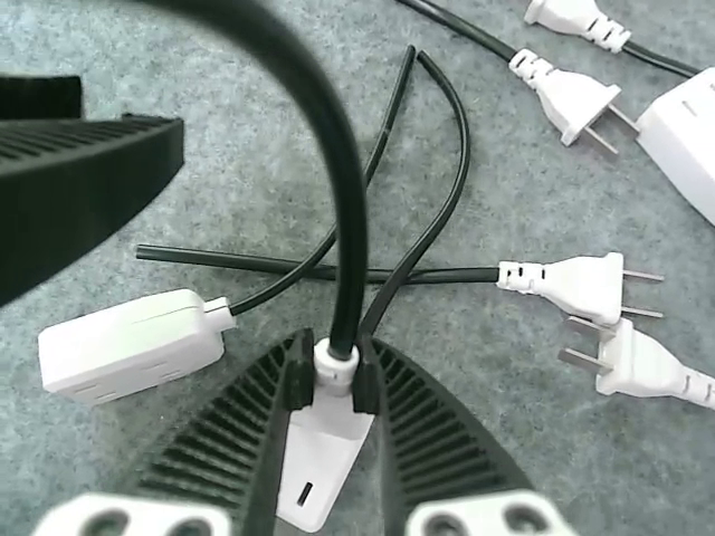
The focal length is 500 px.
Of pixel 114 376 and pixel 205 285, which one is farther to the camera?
pixel 205 285

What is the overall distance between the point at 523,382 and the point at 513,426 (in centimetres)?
1.5

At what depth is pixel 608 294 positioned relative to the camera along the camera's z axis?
16.2 cm

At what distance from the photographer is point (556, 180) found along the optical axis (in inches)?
7.39

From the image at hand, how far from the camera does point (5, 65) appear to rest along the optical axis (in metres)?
0.22

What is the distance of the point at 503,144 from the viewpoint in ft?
0.63

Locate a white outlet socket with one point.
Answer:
(122, 343)

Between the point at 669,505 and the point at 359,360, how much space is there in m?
0.12

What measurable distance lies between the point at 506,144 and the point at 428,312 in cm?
7.2

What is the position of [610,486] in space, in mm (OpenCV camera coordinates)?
(76, 69, 160)

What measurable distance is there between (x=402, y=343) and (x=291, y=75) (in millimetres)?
122

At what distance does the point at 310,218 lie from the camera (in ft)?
0.62

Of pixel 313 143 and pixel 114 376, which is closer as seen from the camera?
pixel 114 376

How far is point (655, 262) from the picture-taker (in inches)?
6.99

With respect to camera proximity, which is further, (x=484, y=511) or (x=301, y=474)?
(x=301, y=474)

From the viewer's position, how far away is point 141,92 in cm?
20.9

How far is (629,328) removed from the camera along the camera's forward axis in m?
0.16

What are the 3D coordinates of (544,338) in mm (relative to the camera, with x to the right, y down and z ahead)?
(60, 24, 173)

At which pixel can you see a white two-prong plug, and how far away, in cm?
[587, 288], 16.4 cm
